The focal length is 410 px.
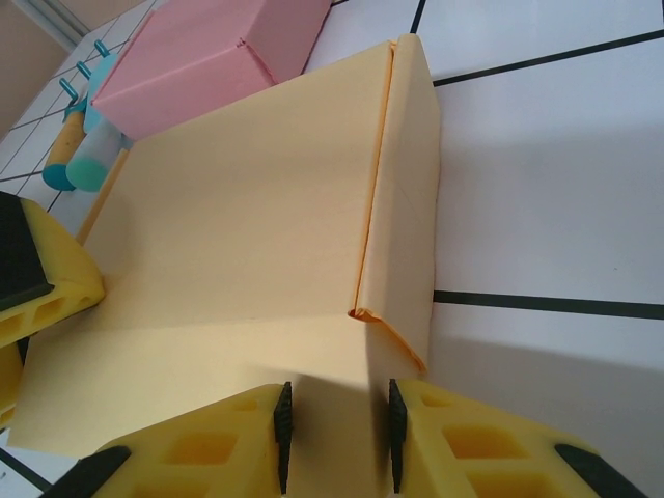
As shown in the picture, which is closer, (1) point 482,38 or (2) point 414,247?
(2) point 414,247

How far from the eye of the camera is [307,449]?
0.295ft

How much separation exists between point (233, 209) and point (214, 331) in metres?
0.04

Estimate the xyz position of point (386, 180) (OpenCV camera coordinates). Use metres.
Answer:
(0.015, -0.020, 0.113)

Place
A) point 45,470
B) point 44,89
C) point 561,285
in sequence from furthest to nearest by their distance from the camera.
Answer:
point 44,89 > point 45,470 > point 561,285

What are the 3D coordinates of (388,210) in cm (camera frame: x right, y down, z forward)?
(1.5, -1.1, 10.9)

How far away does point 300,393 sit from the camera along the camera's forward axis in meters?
0.10

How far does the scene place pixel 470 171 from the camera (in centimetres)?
14.6

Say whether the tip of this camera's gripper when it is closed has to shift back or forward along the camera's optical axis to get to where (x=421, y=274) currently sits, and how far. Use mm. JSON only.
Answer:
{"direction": "forward", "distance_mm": 30}

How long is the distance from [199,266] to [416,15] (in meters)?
0.17

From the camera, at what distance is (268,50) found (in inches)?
8.38

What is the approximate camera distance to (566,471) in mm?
56

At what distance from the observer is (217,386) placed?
0.11m

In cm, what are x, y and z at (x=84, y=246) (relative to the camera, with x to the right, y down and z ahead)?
(-11.0, -0.3, 18.1)

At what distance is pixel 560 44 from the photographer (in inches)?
6.11

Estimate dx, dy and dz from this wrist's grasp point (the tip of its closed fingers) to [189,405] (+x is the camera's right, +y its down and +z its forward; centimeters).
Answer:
(-4.1, 0.7, 1.9)

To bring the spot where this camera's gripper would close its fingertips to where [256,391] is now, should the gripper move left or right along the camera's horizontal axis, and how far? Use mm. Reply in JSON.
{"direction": "left", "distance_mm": 17}

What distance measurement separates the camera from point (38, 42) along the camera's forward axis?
653 mm

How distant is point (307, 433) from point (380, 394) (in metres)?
0.02

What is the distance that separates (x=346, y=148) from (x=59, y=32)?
2.565ft

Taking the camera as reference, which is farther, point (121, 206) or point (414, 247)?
point (121, 206)

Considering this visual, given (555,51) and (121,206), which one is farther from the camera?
(121,206)

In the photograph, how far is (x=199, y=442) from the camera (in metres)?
0.07

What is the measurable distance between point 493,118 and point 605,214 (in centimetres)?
5.7

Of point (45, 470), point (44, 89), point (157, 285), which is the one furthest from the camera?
point (44, 89)

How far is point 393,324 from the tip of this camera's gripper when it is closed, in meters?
0.02
